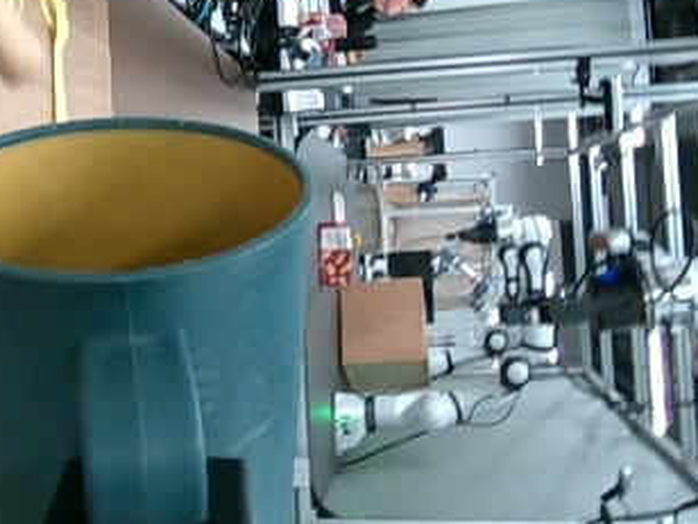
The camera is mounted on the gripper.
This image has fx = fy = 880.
As far as I can tell, the point at x=225, y=513 is 5.6 inches from the camera.
In camera coordinates, the point at x=200, y=55 has a depth of 56.1 inches.
Measured from the camera, the point at x=162, y=262 is 7.9 inches away.
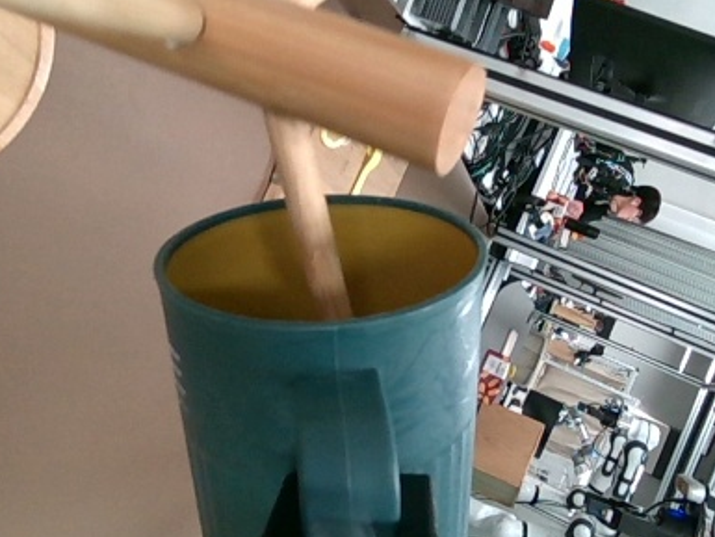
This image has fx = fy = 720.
As far as I can tell, the point at x=253, y=381 is 6.0 inches from the camera.
In camera coordinates, the point at x=626, y=67 has a depth of 50.5 inches.
Measured from the camera, the point at x=691, y=313 is 69.2 inches away.
